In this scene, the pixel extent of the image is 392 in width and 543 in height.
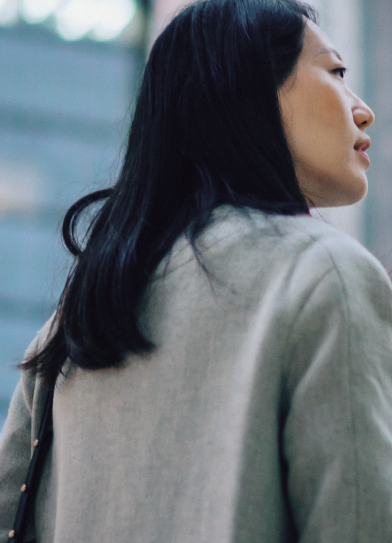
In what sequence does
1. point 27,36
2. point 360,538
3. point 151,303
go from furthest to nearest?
point 27,36
point 151,303
point 360,538

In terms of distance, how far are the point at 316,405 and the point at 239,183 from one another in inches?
13.2

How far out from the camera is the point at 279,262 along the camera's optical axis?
1010 millimetres

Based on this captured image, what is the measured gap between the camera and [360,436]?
36.1 inches

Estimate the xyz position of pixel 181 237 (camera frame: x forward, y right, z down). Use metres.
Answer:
(1.12, -0.02, -0.04)

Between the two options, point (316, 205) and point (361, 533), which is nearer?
point (361, 533)

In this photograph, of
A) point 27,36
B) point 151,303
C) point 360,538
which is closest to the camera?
point 360,538

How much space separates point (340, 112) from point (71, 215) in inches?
16.1

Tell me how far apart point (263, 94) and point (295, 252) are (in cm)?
27

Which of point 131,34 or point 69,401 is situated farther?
point 131,34

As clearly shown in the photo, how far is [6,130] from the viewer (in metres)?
40.2

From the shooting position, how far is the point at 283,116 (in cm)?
118

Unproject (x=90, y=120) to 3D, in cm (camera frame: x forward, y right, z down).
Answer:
(4202, -493, -709)

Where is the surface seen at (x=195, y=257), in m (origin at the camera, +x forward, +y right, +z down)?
(1.07, 0.00, -0.02)

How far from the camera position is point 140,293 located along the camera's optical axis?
110cm

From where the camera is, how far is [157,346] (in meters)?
1.06

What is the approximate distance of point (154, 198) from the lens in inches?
46.1

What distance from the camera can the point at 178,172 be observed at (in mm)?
1191

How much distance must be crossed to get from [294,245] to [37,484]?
1.66 ft

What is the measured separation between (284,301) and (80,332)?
0.95 feet

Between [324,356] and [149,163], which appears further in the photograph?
[149,163]

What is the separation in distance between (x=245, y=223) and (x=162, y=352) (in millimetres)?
183

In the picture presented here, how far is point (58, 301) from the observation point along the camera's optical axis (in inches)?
49.1
